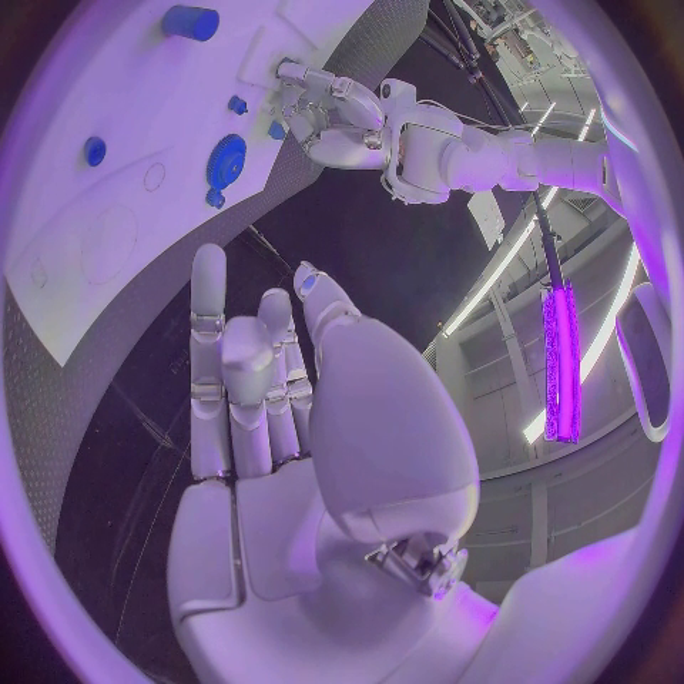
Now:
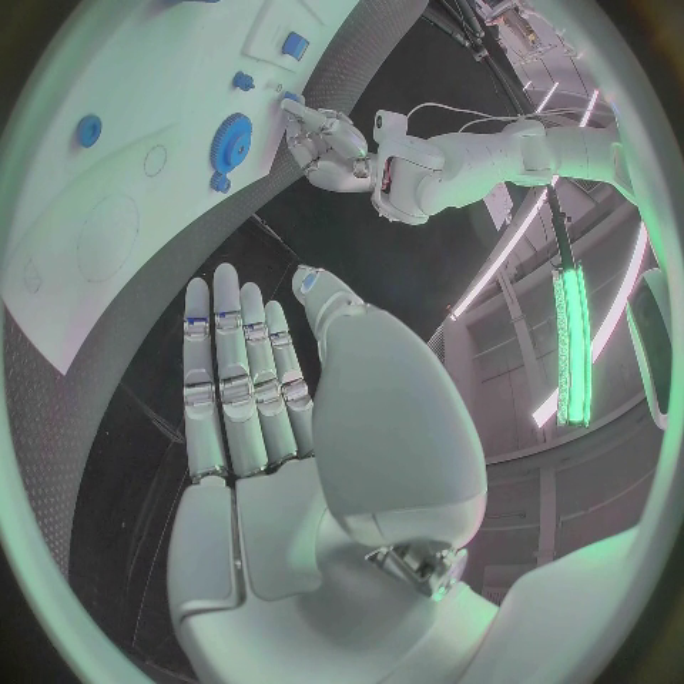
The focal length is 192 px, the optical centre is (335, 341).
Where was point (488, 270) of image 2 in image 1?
[480, 288]
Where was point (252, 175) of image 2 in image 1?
[247, 192]
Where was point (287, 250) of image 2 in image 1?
[282, 262]
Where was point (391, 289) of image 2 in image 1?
[383, 306]
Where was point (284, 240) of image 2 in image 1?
[279, 252]
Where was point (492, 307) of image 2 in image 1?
[484, 325]
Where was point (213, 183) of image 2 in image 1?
[208, 198]
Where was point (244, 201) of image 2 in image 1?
[239, 215]
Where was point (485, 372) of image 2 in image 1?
[477, 389]
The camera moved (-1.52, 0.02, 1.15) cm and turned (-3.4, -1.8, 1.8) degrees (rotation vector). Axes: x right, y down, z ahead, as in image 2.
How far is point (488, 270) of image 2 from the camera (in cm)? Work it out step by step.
In image 1: (480, 288)
Lens distortion: too large to triangulate
Depth ≈ 186.7 cm
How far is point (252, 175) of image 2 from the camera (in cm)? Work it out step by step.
In image 1: (247, 192)
Lens distortion: too large to triangulate
Depth ≈ 26.9 cm
